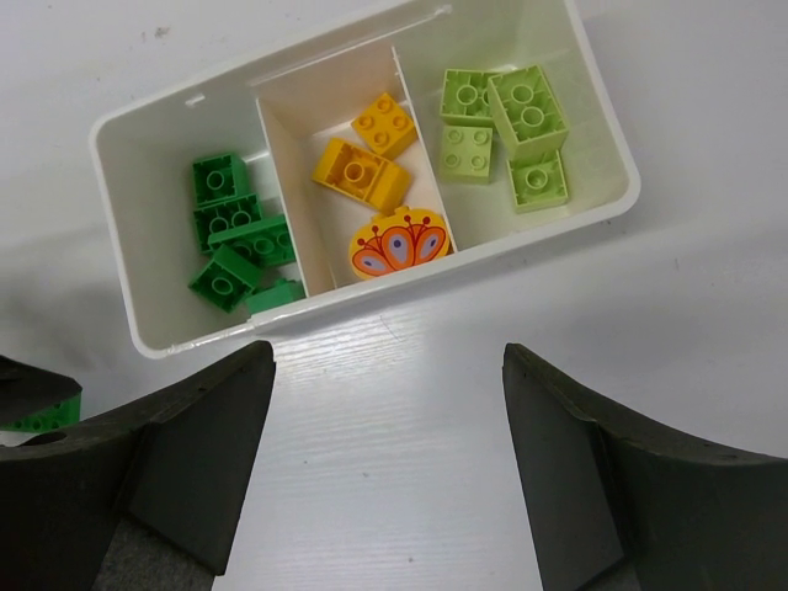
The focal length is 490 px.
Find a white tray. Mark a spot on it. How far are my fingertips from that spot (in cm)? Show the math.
Where the fingertips would meet: pixel (385, 354), depth ≈ 14.9 cm
White tray: pixel (272, 105), depth ≈ 29.7 cm
Ahead = object depth - fingertip depth = 29.7 - 14.9 = 14.8 cm
Right of the fingertips ≈ -7.6 cm
Down from the fingertips ≈ -13.4 cm
Total distance = √(ahead² + right² + down²) = √(14.8² + (-7.6)² + (-13.4)²) = 21.4 cm
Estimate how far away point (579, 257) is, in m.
0.31
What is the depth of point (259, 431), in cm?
13.6
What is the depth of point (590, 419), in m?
0.09
